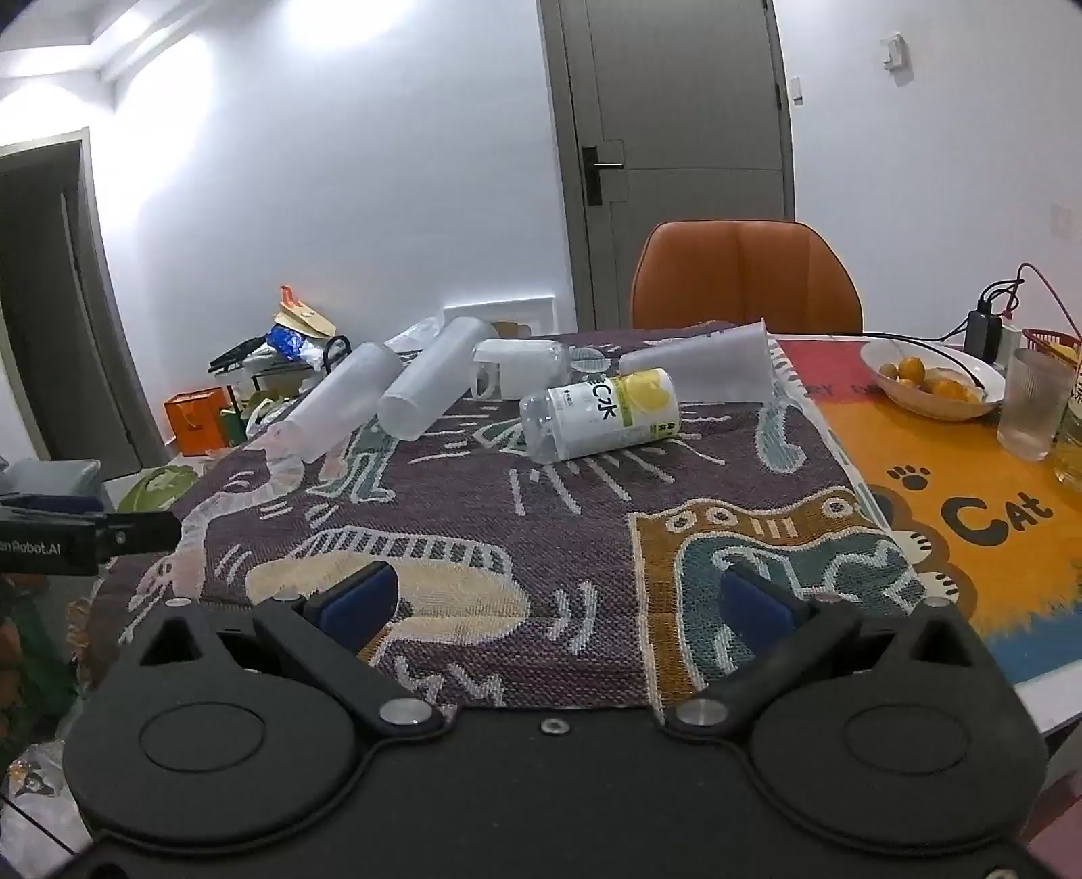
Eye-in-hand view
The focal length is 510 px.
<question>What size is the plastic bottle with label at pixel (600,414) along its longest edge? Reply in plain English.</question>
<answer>129 mm, roughly.</answer>
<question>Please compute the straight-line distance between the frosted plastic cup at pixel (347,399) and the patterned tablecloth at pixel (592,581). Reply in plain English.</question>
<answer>It's about 338 mm.</answer>
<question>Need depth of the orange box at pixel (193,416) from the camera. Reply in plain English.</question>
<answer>Somewhere near 2149 mm.</answer>
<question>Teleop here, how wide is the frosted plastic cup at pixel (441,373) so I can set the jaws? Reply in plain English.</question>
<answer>Maybe 64 mm.</answer>
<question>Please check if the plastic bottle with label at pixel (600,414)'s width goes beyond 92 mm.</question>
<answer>No</answer>
